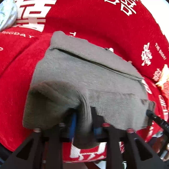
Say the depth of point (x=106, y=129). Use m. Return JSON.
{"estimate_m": 0.069}
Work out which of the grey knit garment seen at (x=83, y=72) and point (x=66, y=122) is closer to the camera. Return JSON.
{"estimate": "point (x=66, y=122)"}
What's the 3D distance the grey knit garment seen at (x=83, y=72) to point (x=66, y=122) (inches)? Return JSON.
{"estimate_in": 4.7}
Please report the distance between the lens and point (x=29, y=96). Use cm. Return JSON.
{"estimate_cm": 9.8}
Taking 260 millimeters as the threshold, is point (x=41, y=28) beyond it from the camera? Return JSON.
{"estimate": true}
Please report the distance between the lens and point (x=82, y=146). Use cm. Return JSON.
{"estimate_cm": 8.5}
